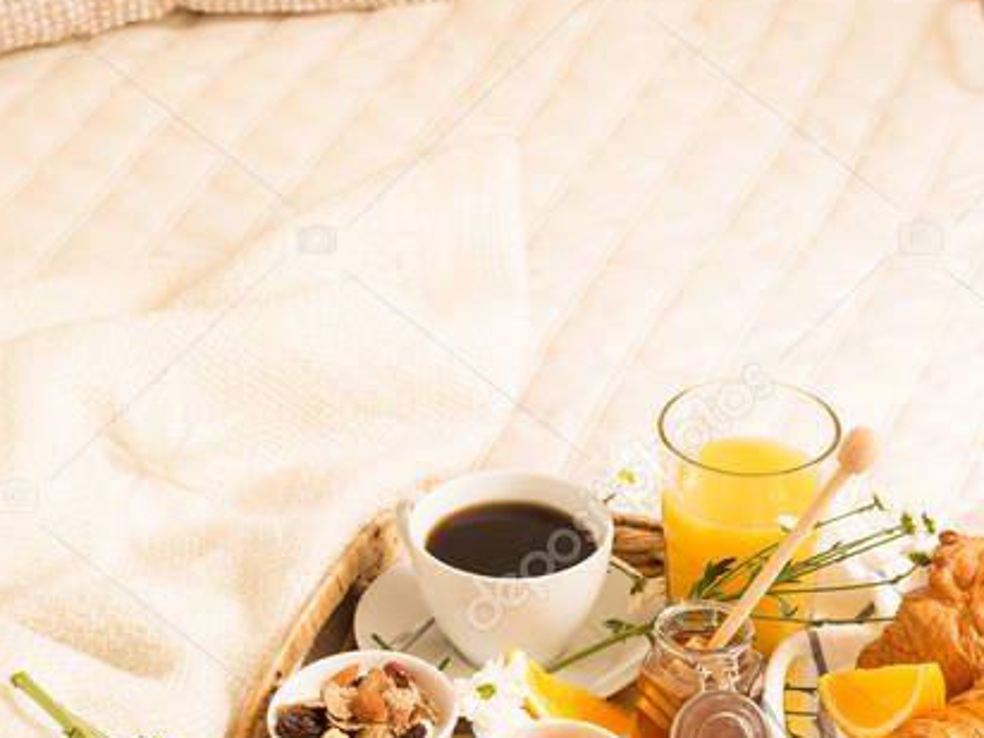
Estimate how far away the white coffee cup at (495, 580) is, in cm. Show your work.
Opposite edges: (403, 545), (613, 545)
Real span ≈ 13.3 cm
Apparent span = 613 − 403 = 210 px
Focal length ≈ 1940 px
Depth = focal length × real span / apparent span = 1940 × 13.3 / 210 = 122.9 cm
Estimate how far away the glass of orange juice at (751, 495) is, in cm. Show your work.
Opposite edges: (761, 377), (761, 650)
Real span ≈ 17.6 cm
Apparent span = 650 − 377 = 273 px
Depth = focal length × real span / apparent span = 1940 × 17.6 / 273 = 125.1 cm
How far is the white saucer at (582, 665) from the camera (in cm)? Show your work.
Opposite edges: (355, 604), (648, 645)
Real span ≈ 19.7 cm
Apparent span = √((648 − 355)² + (645 − 604)²) = 296 px
Depth = focal length × real span / apparent span = 1940 × 19.7 / 296 = 129.1 cm
